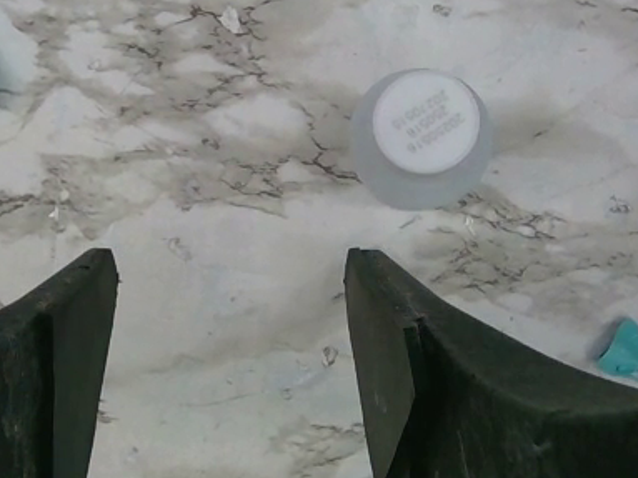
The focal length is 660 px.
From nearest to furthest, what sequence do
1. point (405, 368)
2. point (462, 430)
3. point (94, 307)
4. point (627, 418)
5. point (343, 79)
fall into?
1. point (627, 418)
2. point (462, 430)
3. point (405, 368)
4. point (94, 307)
5. point (343, 79)

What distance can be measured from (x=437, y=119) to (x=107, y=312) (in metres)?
0.099

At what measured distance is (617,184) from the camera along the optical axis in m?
0.270

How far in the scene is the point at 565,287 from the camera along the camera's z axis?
0.896 feet

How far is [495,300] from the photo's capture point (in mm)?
276

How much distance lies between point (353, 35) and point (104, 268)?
0.180m

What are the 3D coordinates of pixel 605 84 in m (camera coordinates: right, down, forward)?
(0.115, -0.063, 0.269)

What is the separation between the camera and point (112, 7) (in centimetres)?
28.7

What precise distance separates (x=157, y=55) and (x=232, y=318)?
0.400 ft

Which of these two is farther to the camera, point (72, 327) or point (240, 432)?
point (240, 432)

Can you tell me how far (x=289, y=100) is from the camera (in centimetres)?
28.1

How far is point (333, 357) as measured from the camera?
283 mm

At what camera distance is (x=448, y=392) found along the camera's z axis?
0.082 metres

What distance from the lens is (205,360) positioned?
0.945 ft

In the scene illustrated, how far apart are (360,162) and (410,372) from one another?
12.8 centimetres

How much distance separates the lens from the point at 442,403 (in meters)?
0.084

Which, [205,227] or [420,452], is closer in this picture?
[420,452]

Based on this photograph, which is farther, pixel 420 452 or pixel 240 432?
pixel 240 432

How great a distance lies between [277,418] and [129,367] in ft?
0.228

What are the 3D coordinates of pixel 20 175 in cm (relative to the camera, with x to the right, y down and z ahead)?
(-13.9, -2.9, 29.3)

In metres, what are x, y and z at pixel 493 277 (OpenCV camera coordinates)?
(0.070, 0.015, 0.275)

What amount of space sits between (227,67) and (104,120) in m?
0.062

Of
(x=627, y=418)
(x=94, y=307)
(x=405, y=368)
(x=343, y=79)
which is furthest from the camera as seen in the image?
(x=343, y=79)
